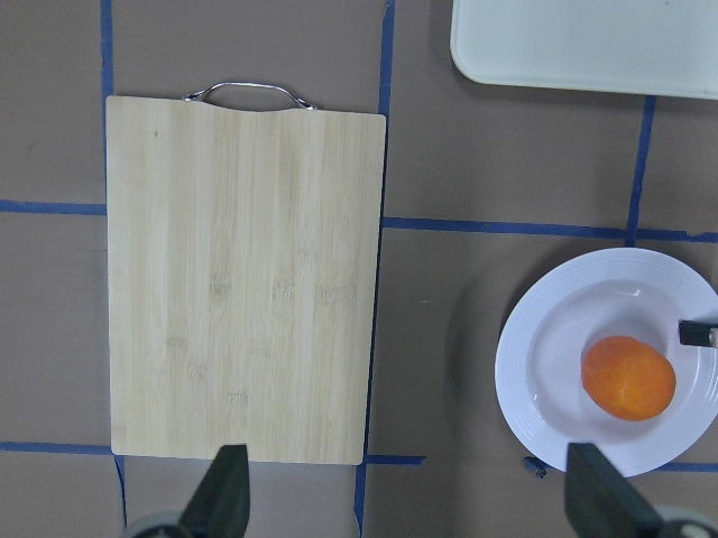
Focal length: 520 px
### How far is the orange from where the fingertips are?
35.6 centimeters

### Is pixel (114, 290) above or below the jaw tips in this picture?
above

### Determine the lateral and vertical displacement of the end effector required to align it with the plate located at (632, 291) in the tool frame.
right: 23.5 centimeters; up: 0.2 centimeters

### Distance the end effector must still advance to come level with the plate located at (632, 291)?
32.6 centimeters

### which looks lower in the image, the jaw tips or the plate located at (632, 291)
the jaw tips

